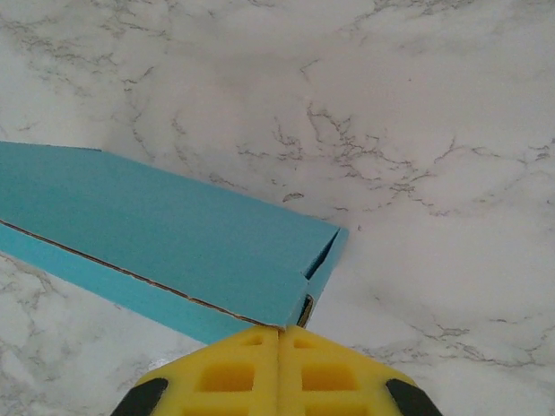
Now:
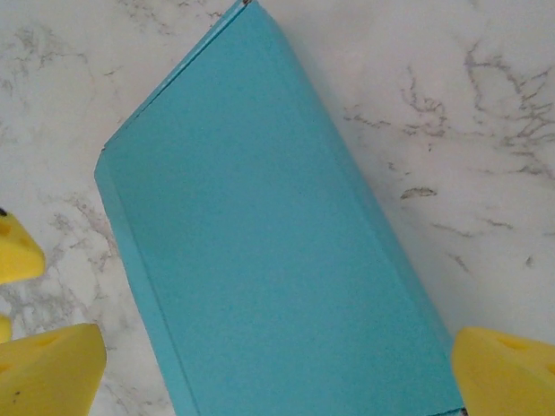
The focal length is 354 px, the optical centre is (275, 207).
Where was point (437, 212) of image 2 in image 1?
[305, 207]
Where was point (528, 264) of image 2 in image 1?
[359, 230]
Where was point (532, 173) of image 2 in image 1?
[352, 176]
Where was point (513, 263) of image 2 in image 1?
[351, 230]
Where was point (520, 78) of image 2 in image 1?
[337, 122]
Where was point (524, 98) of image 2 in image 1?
[341, 133]
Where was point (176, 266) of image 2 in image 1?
hidden
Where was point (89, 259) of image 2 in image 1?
[19, 301]
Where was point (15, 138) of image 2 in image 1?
out of view
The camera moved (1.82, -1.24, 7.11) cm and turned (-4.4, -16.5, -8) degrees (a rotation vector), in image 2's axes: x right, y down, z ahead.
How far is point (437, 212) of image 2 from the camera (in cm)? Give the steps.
In image 1: (305, 207)
Lens distortion: small
Without the rotation = (305, 207) rotated by (4.4, 16.5, 8) degrees = (415, 191)
Parallax in x = 415 − 437 = -22 px
Pixels from centre = 415 − 275 = 140 px
Depth = (focal length × move right − pixels from centre × move ahead) / parallax = (354 × 1.82 − 140 × 7.11) / (-22) = (644.28 − 995.4) / (-22) = -351.12 / (-22) = 16.0 cm
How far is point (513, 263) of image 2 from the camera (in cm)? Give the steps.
In image 1: (351, 230)
Lens distortion: small
Without the rotation = (351, 230) rotated by (4.4, 16.5, 8) degrees = (465, 223)
Parallax in x = 465 − 513 = -48 px
Pixels from centre = 465 − 275 = 190 px
Depth = (focal length × move right − pixels from centre × move ahead) / parallax = (354 × 1.82 − 190 × 7.11) / (-48) = (644.28 − 1350.9) / (-48) = -706.62 / (-48) = 14.7 cm
